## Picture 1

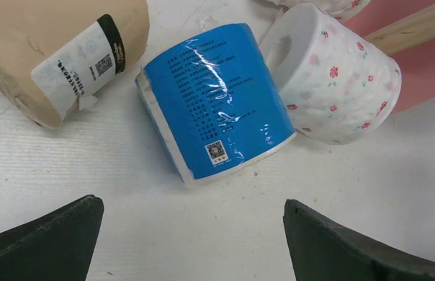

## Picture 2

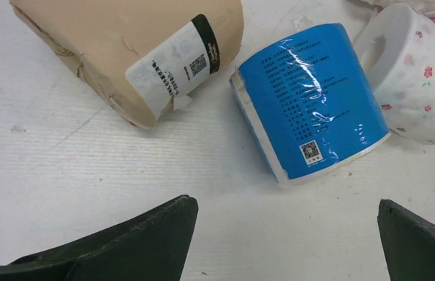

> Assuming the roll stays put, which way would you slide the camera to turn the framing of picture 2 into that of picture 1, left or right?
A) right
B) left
A
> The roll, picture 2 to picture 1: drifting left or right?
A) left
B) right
A
